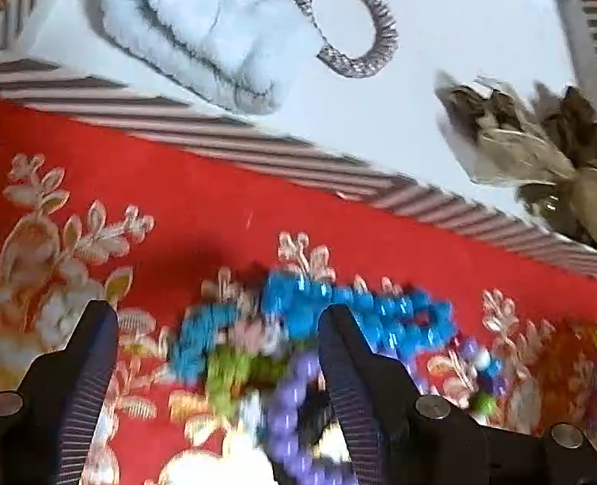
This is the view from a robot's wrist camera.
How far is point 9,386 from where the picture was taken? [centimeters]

Roughly 13 centimeters from the viewpoint.

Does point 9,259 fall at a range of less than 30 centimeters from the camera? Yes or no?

yes

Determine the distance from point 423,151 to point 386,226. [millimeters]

I get 42 millimeters.

